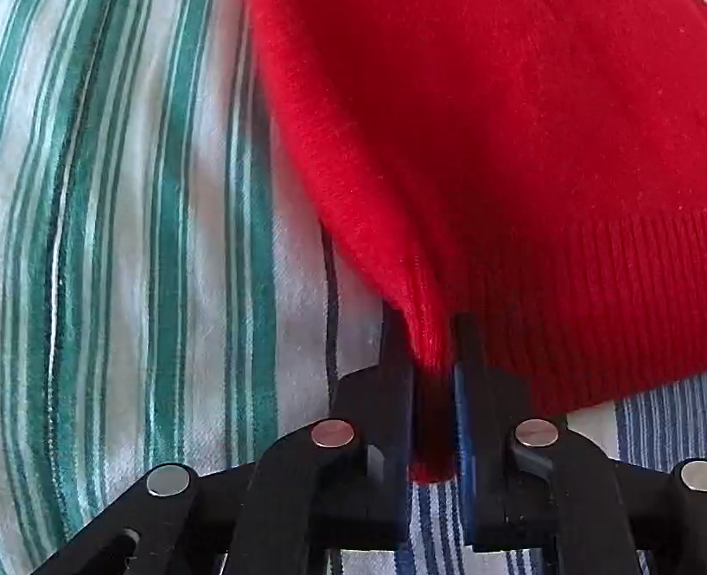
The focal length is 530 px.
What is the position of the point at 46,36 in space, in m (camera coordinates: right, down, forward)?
(-0.087, -0.062, 0.117)

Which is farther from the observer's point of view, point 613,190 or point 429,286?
point 613,190

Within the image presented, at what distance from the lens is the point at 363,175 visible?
0.11 metres

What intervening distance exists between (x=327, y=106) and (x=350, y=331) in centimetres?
5.0

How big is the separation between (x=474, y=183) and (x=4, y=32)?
13.6 centimetres

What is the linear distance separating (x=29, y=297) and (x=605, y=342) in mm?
136

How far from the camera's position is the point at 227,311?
0.11 m

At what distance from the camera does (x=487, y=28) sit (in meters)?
0.14

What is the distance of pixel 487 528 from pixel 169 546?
0.04m

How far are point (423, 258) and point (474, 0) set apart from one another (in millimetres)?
84

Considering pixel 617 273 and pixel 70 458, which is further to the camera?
pixel 617 273

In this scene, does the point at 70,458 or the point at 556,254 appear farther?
the point at 556,254

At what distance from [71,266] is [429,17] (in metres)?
0.11

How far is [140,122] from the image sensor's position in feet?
0.39

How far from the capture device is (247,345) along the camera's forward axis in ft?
0.37

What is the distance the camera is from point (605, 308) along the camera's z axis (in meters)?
0.12

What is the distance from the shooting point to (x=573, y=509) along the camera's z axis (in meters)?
0.06

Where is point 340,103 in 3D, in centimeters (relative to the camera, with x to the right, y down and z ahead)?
(-0.3, -4.2, 11.8)

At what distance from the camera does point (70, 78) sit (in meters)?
0.12

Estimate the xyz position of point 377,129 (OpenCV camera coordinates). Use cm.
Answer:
(0.5, -3.7, 12.2)

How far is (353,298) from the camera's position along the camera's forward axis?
11.7 centimetres
